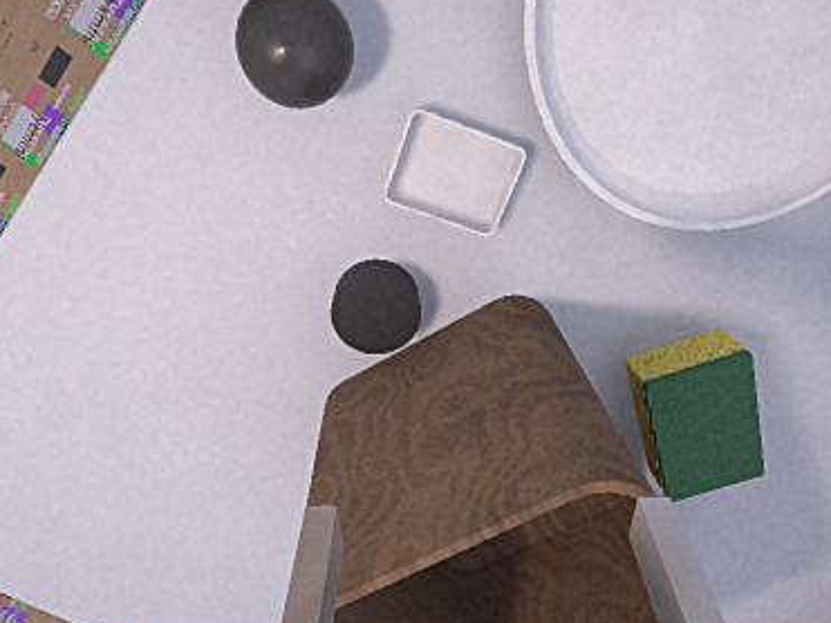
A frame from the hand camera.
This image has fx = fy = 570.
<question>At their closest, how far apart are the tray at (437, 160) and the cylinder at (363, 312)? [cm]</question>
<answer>around 3.9 centimeters</answer>
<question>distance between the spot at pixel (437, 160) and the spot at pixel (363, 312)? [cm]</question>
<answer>around 10.1 centimeters</answer>
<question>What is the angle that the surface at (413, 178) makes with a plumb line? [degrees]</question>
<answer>around 90°</answer>
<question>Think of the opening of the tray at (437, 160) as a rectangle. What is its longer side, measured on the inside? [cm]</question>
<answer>around 6.6 centimeters</answer>
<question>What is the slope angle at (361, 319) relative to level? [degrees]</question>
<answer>around 0°</answer>
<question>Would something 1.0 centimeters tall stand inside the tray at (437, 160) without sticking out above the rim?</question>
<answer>yes</answer>
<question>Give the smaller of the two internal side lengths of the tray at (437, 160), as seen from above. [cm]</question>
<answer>around 5.1 centimeters</answer>
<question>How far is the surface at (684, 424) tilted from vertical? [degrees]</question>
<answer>around 90°</answer>
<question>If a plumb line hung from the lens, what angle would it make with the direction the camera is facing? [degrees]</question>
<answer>around 25°</answer>
